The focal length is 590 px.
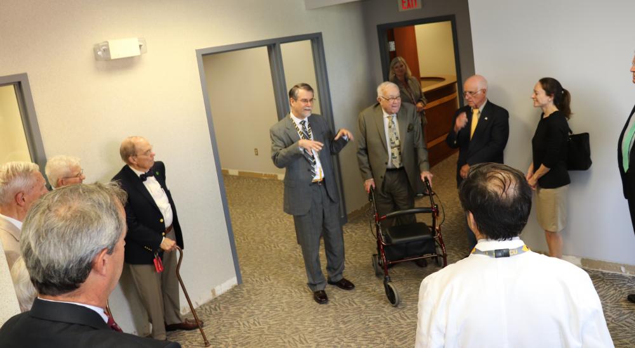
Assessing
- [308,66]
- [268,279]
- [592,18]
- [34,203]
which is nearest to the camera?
[34,203]

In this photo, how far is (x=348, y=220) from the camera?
7.05 m

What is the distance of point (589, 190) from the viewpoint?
15.7 feet

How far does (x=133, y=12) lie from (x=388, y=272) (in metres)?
3.07

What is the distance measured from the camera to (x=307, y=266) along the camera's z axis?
5062mm

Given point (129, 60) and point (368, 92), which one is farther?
point (368, 92)

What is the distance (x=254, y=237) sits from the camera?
273 inches

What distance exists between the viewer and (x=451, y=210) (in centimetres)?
677

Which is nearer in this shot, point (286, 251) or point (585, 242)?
point (585, 242)

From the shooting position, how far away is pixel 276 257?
20.3 feet

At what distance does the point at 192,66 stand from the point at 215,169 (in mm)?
941

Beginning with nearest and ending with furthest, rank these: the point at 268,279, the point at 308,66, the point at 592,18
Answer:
the point at 592,18 → the point at 268,279 → the point at 308,66

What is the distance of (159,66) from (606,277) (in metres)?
4.00

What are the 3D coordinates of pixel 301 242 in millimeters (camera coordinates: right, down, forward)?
(-132, 583, 5016)

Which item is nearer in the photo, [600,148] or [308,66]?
[600,148]

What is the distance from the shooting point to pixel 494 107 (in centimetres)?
495

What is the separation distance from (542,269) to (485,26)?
361 centimetres

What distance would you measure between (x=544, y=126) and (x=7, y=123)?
3.88 meters

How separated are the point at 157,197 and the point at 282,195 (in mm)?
4238

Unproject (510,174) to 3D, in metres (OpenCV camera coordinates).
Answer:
(0.65, 0.00, 1.97)

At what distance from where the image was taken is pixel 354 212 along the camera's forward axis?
718 centimetres

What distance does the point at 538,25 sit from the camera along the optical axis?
15.5ft

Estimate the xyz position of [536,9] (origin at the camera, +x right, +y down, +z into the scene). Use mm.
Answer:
(1754, -1315, 4719)
